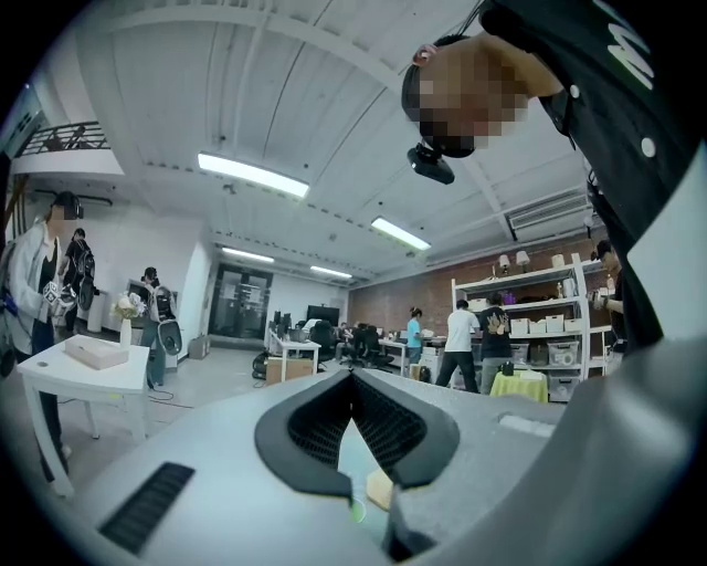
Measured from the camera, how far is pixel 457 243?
3.147 m

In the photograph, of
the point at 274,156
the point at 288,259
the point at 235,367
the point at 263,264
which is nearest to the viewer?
the point at 274,156

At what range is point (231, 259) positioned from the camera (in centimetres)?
466.2

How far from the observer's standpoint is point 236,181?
1.902 metres

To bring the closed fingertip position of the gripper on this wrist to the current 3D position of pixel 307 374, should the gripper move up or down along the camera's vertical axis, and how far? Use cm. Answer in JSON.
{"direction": "down", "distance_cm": 137.1}

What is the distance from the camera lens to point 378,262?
15.180ft

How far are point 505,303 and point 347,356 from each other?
4.208 metres

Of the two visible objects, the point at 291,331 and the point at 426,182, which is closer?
the point at 426,182

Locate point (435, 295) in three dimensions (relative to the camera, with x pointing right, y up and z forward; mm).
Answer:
(1953, -269, 3652)

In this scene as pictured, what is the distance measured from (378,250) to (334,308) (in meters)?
3.019

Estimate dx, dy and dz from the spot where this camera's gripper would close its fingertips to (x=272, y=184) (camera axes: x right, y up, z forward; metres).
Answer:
(-0.857, 1.122, 1.413)

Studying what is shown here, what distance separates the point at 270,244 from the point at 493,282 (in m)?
4.750

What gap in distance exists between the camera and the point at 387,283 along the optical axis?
202.14 inches

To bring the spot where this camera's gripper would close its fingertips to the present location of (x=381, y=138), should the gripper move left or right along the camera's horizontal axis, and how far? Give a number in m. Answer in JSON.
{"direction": "right", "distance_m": 0.291}

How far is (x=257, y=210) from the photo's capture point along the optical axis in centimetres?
259.3

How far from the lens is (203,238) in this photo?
2824 millimetres

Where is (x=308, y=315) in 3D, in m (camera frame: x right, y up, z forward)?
(-1.477, -1.072, 5.534)

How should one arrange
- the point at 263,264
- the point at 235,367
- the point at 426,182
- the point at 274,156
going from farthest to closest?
the point at 263,264 → the point at 235,367 → the point at 426,182 → the point at 274,156

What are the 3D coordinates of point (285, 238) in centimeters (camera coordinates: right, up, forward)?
(-152.2, 105.5, 359.8)

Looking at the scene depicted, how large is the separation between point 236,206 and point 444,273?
444.5 cm

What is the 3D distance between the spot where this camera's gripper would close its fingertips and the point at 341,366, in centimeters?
457.4

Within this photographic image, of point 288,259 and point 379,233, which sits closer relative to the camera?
point 379,233

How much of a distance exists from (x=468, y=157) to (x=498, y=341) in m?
2.123

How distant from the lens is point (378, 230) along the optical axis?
307.0 cm

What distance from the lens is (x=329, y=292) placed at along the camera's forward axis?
6.112m

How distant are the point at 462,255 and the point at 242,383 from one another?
4.862 m

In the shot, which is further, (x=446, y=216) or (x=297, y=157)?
(x=446, y=216)
